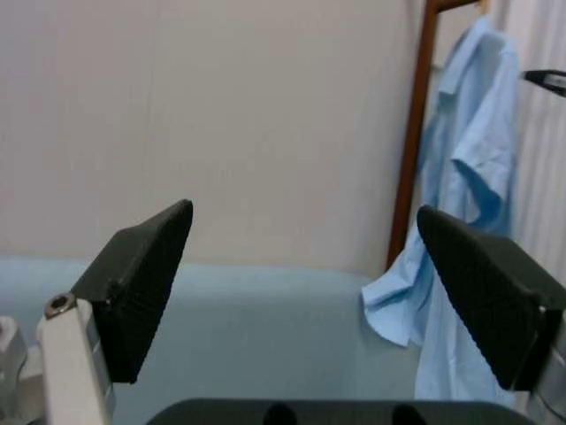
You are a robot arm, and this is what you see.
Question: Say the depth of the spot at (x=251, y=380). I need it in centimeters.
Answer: 65.2 cm, roughly.

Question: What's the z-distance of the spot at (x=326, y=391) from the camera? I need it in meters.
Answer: 0.746 m from the camera.

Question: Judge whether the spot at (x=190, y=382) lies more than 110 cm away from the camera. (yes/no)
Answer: no

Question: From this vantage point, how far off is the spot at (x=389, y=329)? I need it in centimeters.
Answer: I'd estimate 79.9 cm.

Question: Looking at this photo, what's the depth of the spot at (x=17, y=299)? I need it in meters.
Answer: Maybe 0.454 m.

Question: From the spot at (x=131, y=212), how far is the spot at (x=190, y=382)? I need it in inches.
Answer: It comes to 11.0 in.

